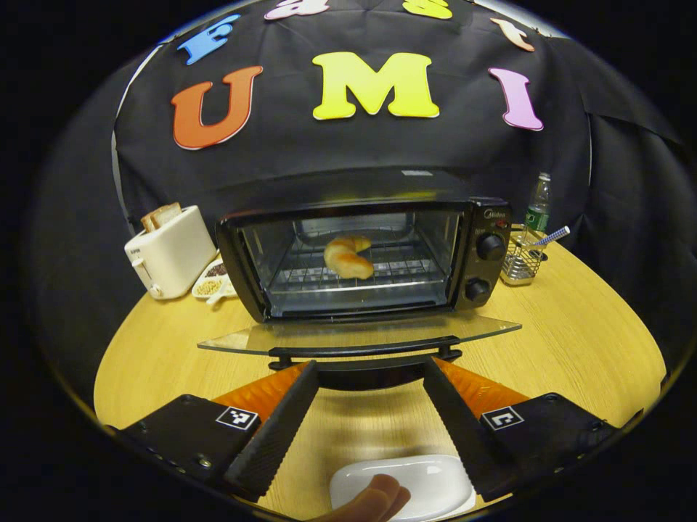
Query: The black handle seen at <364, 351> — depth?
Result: 15.0 cm
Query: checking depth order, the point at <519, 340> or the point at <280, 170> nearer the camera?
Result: The point at <519, 340>
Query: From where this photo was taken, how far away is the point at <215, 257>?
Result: 51.9 cm
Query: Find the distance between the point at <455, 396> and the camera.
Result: 8.5 cm
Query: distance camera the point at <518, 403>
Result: 5.9 cm
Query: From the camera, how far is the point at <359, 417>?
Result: 18.5 cm
